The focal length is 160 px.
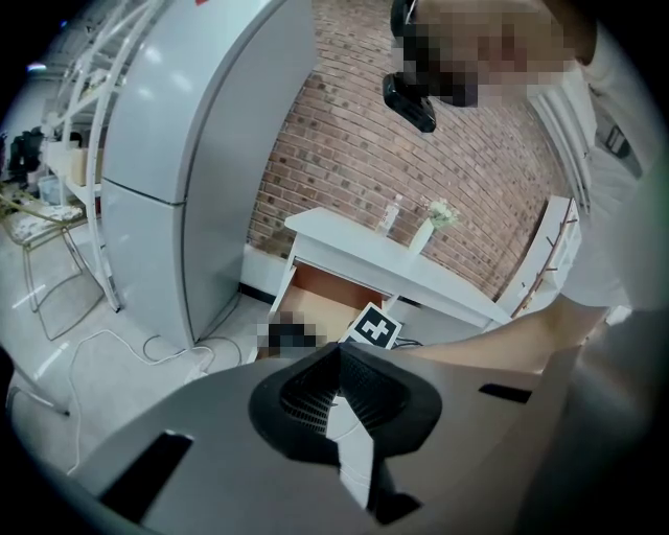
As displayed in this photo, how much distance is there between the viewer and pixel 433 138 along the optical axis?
0.659 meters

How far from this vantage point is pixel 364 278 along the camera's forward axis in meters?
0.403

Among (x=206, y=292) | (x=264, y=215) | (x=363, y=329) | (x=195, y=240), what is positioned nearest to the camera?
(x=363, y=329)

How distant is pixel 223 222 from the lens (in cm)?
54.3

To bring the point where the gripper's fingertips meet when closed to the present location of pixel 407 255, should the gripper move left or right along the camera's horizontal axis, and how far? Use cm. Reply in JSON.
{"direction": "right", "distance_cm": 30.6}

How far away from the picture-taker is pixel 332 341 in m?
0.422

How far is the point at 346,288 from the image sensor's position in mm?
457

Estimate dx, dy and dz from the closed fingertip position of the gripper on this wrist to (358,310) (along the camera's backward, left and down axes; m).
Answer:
(-0.414, -0.069, 0.098)

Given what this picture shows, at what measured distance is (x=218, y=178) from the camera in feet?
1.319

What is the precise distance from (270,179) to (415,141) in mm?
829

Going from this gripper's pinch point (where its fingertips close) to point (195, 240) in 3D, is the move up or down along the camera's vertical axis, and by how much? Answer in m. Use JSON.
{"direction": "up", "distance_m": 0.138}

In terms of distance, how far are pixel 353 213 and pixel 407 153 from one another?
0.457 m

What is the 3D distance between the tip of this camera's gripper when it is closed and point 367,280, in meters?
0.308

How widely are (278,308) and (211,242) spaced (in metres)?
0.418

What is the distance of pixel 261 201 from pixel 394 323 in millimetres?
906

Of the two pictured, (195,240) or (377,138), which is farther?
(377,138)

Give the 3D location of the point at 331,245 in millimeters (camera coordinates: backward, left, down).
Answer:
(-319, 7, -44)

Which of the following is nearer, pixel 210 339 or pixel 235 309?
pixel 210 339

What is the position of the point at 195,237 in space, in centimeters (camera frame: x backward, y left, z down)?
(-40.9, 45.1, -9.4)

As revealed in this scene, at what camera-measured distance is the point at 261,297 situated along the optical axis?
102.1 centimetres

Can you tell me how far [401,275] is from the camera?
34.4 centimetres

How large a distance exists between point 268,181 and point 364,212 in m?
0.565

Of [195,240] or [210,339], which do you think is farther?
[210,339]

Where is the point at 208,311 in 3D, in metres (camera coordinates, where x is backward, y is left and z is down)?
(-0.638, 0.623, 0.223)

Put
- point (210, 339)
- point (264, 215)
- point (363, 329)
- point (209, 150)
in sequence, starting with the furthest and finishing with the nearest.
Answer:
point (264, 215) > point (210, 339) > point (209, 150) > point (363, 329)

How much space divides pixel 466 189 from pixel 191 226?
1373 mm

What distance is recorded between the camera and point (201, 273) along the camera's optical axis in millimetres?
501
